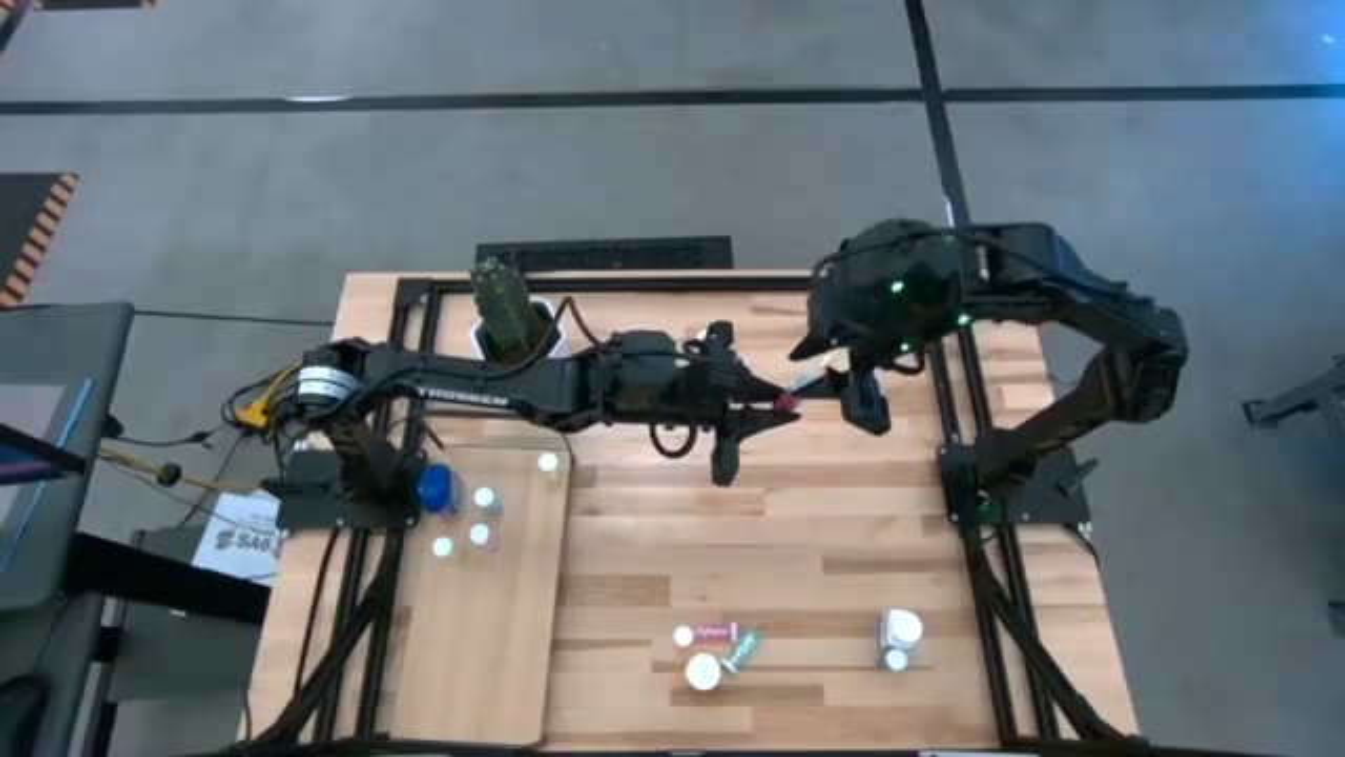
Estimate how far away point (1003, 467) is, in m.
0.880
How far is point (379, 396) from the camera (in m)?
0.667
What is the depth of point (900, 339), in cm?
60.7
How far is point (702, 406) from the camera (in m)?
0.705
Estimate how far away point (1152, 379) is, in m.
0.632
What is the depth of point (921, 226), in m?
0.522
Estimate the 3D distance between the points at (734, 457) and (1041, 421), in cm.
41.2
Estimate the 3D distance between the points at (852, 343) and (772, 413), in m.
0.169
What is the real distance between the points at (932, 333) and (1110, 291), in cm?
14.9
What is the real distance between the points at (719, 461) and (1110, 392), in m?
0.408
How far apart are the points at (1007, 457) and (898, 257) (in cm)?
47.7
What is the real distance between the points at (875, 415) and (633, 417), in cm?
25.5
